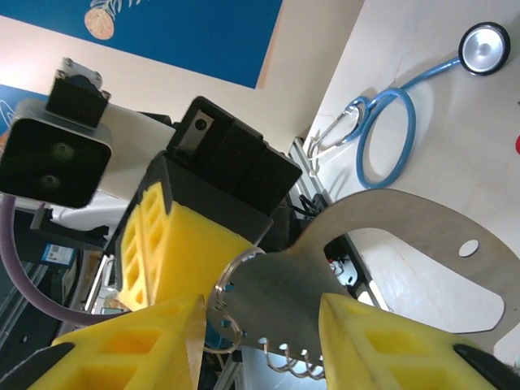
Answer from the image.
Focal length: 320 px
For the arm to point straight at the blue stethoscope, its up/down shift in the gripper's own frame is 6.2 centimeters up.
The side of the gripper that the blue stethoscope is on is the right.
